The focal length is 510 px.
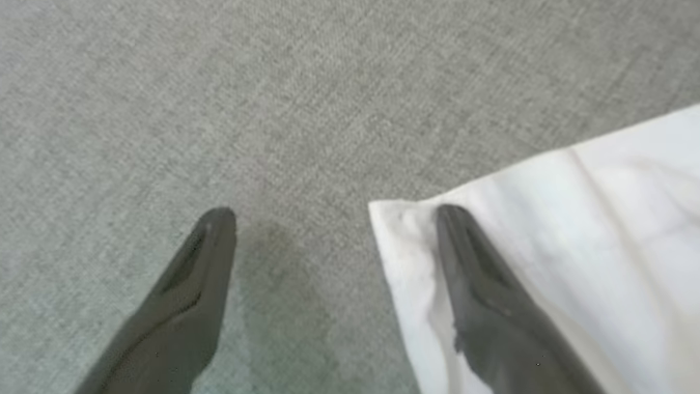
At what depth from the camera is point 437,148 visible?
0.110m

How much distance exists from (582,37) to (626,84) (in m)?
0.014

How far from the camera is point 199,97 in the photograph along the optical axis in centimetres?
12.3

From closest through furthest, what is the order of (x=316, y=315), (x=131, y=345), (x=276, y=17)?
(x=131, y=345) < (x=316, y=315) < (x=276, y=17)

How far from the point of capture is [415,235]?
10.5cm

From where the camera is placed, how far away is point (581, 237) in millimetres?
96

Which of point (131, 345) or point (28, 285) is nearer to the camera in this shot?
point (131, 345)

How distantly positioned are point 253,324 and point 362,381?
2.5 centimetres

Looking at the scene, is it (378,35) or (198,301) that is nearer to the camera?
(198,301)

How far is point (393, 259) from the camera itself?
104mm

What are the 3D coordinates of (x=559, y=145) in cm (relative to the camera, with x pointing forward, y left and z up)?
(10.6, -4.3, 1.1)

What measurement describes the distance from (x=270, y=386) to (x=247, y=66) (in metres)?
0.074

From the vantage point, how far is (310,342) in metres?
0.103

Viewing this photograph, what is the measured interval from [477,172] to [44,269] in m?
0.102

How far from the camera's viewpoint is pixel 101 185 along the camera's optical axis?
0.121m

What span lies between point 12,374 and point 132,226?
0.042m

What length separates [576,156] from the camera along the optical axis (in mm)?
103

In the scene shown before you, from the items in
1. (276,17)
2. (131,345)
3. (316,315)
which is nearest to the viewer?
(131,345)

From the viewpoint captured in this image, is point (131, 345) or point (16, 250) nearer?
point (131, 345)

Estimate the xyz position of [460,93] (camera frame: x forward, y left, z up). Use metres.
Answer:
(0.113, -0.024, 0.023)

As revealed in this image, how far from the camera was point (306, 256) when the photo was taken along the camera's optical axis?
0.108m

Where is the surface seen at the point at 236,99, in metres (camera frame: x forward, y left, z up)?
(0.121, 0.028, 0.024)

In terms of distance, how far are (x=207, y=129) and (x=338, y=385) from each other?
6.5 centimetres
